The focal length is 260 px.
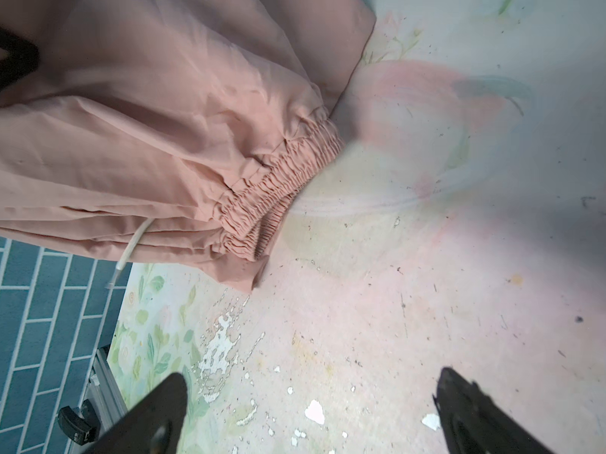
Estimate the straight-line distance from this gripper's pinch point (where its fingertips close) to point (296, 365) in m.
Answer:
0.17

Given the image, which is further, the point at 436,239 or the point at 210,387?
the point at 210,387

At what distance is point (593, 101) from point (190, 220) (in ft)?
1.01

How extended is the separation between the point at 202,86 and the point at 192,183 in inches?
2.97

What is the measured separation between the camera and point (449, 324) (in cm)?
17.5

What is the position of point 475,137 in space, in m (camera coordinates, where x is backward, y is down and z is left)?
(-0.186, -0.061, -0.125)

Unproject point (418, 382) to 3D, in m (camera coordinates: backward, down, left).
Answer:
(-0.181, 0.106, -0.084)

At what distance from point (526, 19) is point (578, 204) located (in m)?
0.13

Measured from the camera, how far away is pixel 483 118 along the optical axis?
185 mm

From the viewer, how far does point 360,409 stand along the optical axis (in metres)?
0.20

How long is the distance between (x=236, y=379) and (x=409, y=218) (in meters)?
0.25

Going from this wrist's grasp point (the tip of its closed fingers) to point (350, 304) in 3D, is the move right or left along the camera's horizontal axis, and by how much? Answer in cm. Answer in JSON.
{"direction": "right", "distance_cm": 4.2}

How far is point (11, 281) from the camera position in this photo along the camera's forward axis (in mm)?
443

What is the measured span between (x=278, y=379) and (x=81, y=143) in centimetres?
25.3

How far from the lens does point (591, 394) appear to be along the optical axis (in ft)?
0.43

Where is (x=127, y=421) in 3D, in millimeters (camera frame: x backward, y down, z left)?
(-69, 50, 48)

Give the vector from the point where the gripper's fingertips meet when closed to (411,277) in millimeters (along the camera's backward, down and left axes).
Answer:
(-104, -16, -84)

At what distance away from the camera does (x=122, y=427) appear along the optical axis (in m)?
0.07

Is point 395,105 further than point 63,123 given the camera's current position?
Yes

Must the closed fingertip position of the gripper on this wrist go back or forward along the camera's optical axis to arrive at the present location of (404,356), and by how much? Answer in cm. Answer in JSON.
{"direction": "forward", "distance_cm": 9.7}

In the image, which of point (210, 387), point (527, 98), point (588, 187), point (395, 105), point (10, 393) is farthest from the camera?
point (10, 393)

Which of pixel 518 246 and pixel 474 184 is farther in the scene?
pixel 474 184

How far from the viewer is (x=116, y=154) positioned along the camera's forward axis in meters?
0.20

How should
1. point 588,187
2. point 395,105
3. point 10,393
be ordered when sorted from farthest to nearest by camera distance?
1. point 10,393
2. point 395,105
3. point 588,187

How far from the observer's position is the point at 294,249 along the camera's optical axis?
272 millimetres

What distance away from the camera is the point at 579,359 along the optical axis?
135 millimetres

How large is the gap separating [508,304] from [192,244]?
26.0 cm
